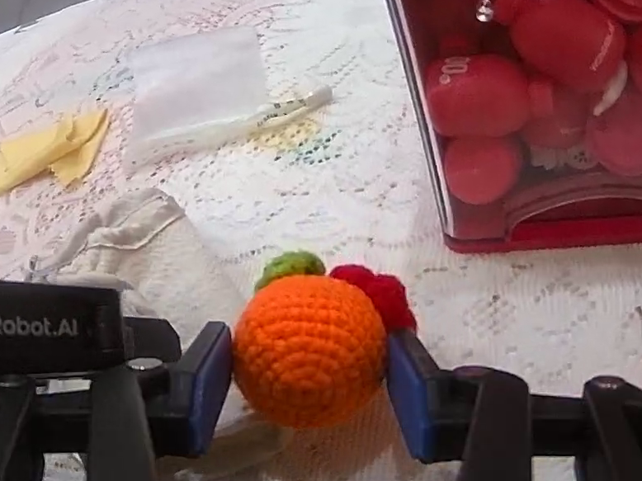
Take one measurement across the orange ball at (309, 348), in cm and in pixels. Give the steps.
True size ~ 3.2 cm
Opposite edges: (309, 275), (309, 427)
Size in pixels = 427 - 275 = 152 px
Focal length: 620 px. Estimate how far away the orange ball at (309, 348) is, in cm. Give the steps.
Distance from the camera = focal length * true size / size in pixels = 620 * 3.2 / 152 = 13.1 cm
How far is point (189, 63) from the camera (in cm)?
40.7
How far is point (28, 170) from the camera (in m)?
0.35
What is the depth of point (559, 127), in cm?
17.4
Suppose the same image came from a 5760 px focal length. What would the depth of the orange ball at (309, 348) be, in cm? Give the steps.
Distance from the camera = focal length * true size / size in pixels = 5760 * 3.2 / 152 = 121.3 cm
